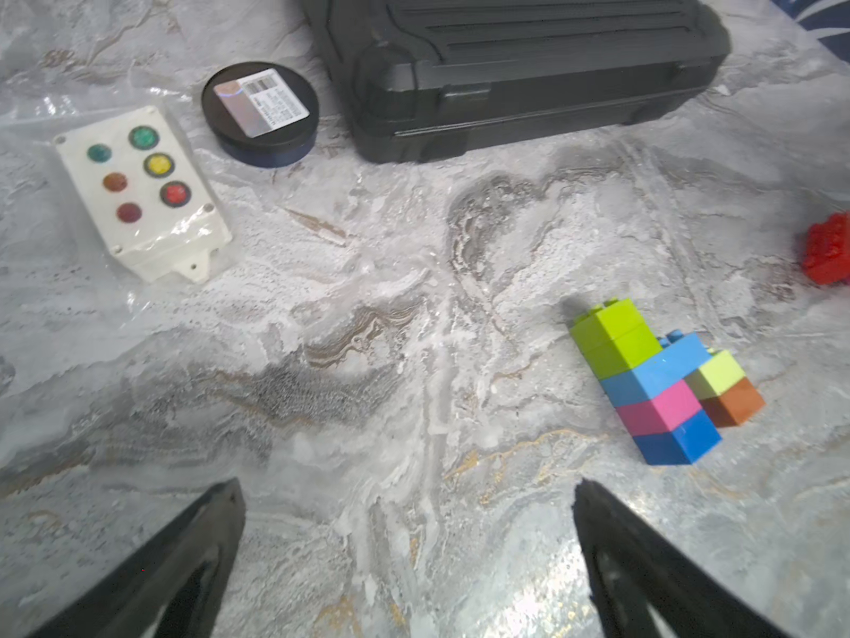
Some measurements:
To line the gripper up with the blue brick at x=634, y=386, it needs to move 140mm right.
The side of the gripper that the pink brick at x=659, y=415 is on is the right.
The remaining forward travel before the fingers are even with the pink brick at x=659, y=415 is 99mm.
Ignoring sideways offset, the blue brick at x=634, y=386 is ahead of the fingertips along the tool axis by 113mm.
